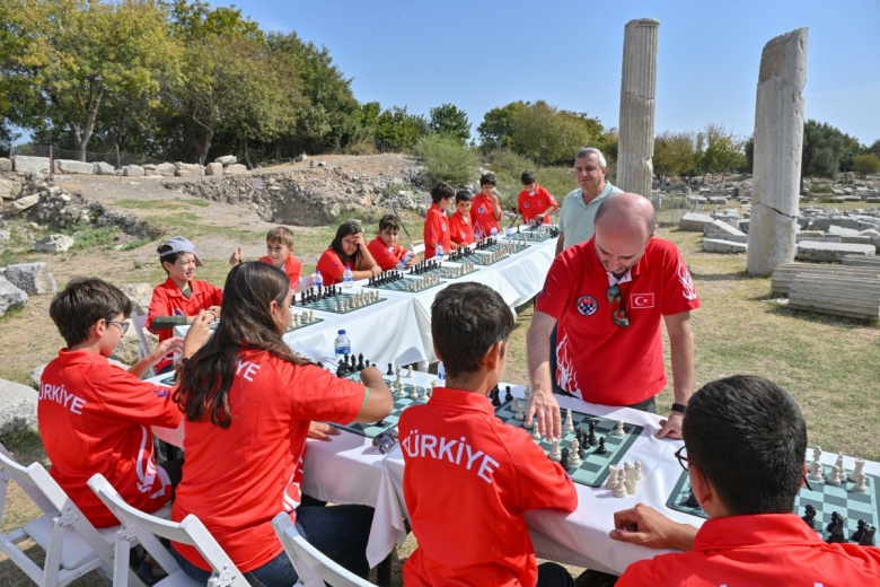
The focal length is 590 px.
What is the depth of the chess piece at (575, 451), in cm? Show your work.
Edges: (573, 439), (576, 467)
Actual size ≈ 12.1 cm
Size in the image = sqrt((576 - 573)^2 + (467 - 439)^2) = 28 px
Depth = focal length * actual size / size in the image = 590 * 12.1 / 28 = 255.0 cm
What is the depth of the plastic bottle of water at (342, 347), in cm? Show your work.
Edges: (342, 328), (342, 360)
Actual size ≈ 22.2 cm
Size in the image = 360 - 328 = 32 px
Depth = focal length * actual size / size in the image = 590 * 22.2 / 32 = 409.3 cm
